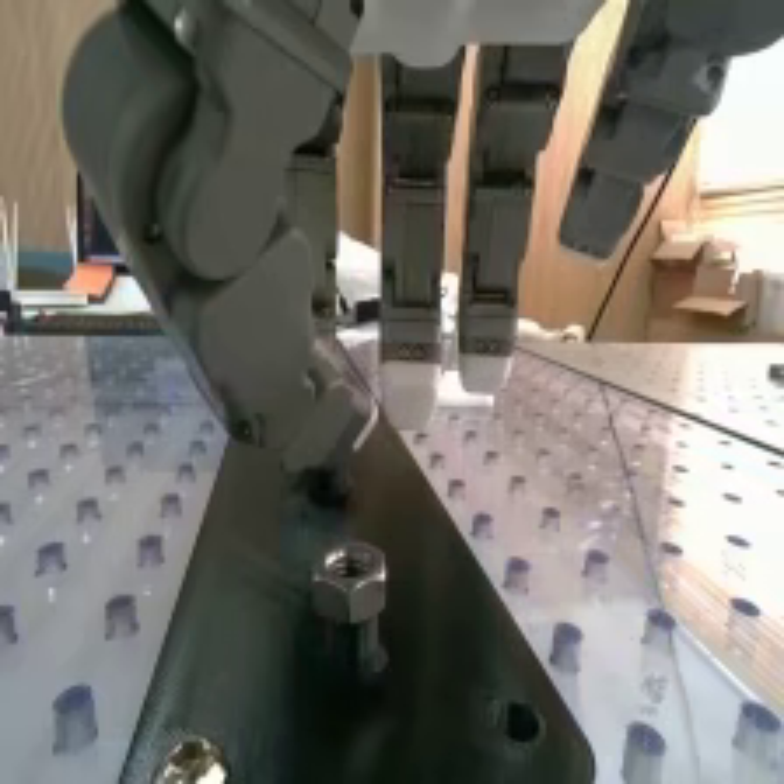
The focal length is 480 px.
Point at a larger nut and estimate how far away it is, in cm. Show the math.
Location: (348, 582)
Endpoints: (313, 582), (383, 582)
Span in the image = 383 - 313 = 70 px
Physical span ≈ 1.2 cm
Depth = focal length × physical span / span in the image = 480 × 1.2 / 70 = 8.2 cm
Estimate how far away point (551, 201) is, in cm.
288.9
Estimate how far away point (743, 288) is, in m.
2.767
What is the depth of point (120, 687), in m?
0.091
